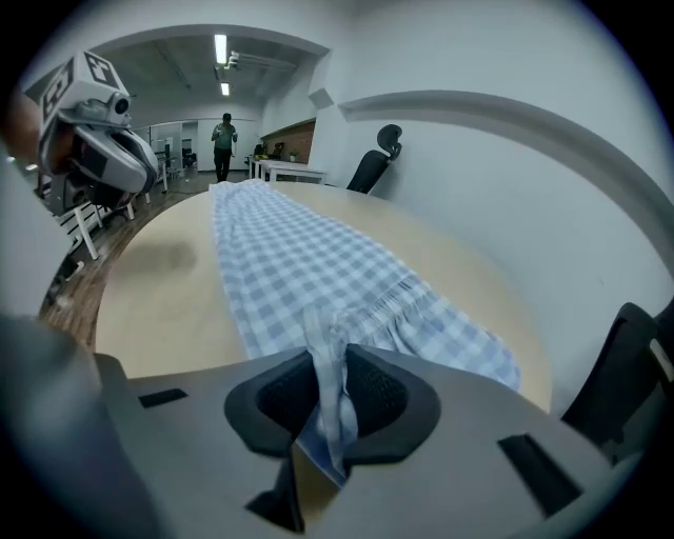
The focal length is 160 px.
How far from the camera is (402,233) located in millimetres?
374

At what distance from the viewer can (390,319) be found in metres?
0.13

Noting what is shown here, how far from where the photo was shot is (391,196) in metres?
1.15

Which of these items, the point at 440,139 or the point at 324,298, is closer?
the point at 324,298

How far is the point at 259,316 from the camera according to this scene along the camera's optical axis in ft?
0.41

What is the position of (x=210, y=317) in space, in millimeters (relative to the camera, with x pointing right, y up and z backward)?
(-103, -41, -109)

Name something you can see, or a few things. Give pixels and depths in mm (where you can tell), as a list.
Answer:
- checked fabric (325, 364)
- person (224, 138)
- pants (300, 252): 184 mm

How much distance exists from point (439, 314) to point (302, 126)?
3.28m

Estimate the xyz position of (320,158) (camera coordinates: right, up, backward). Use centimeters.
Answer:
(-15.7, 125.9, -163.2)

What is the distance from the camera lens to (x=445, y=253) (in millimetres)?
338

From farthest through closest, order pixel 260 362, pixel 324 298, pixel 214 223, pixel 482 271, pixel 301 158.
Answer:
1. pixel 301 158
2. pixel 482 271
3. pixel 214 223
4. pixel 324 298
5. pixel 260 362

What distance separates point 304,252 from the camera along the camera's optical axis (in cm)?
18.5

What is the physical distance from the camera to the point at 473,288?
23.0 cm

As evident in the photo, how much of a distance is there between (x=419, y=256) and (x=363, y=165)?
75.5 cm

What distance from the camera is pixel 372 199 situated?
0.70m

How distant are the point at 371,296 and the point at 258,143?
701.1cm

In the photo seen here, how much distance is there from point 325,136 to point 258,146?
4958 mm

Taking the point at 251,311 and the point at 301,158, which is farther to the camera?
the point at 301,158
